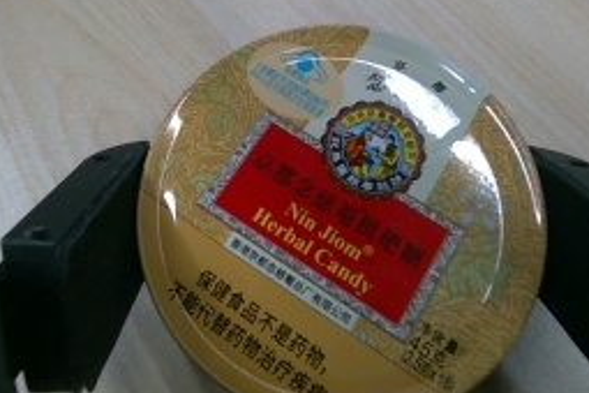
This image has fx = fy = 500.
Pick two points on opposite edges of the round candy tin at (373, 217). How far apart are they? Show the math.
Real size ≈ 5.9 cm
Edge pixels: (139, 217), (543, 217)
Apparent size = 543 - 139 = 404 px
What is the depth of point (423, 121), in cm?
9.0
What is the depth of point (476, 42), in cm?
12.3
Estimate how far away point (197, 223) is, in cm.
7.4
